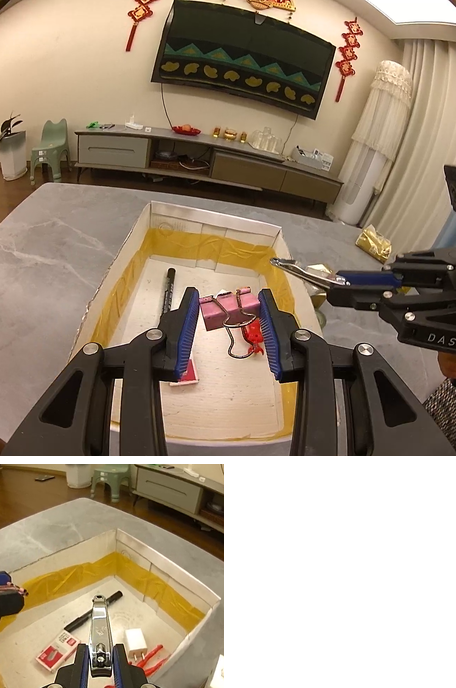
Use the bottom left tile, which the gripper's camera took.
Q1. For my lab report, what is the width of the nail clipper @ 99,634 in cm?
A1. 1.4

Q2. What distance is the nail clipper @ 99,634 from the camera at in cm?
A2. 13.2

